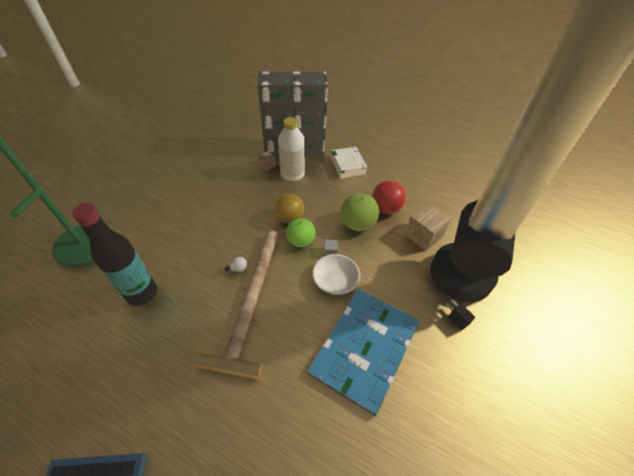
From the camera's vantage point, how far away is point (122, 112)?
106.7cm

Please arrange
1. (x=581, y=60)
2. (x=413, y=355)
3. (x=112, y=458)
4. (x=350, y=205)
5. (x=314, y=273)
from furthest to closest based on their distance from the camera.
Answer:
(x=350, y=205) > (x=314, y=273) > (x=413, y=355) > (x=112, y=458) > (x=581, y=60)

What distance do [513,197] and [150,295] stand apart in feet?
2.10

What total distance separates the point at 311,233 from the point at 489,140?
0.65 metres

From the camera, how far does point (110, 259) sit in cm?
56.3

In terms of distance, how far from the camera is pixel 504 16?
5.283ft

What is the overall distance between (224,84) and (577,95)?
1047 mm

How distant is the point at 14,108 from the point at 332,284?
110.9cm

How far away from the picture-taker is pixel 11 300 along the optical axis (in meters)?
0.67

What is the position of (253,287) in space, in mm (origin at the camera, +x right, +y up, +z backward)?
(-121, -93, -676)

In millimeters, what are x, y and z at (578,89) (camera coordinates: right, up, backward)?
(283, 161, -387)

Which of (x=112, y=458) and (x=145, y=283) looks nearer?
(x=112, y=458)

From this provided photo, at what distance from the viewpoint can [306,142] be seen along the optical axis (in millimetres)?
920

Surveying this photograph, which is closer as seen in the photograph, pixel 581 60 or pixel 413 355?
pixel 581 60

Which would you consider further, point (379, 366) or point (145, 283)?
point (145, 283)

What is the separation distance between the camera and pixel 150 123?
1036 millimetres

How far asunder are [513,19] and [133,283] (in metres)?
1.87

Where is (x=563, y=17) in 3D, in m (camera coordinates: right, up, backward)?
(1.118, 1.001, -1.620)

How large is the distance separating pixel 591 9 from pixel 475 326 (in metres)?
0.50

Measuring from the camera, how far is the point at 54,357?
610mm

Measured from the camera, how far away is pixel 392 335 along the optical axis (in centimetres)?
63.3

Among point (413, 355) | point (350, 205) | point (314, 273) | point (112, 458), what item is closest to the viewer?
point (112, 458)

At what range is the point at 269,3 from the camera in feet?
5.37
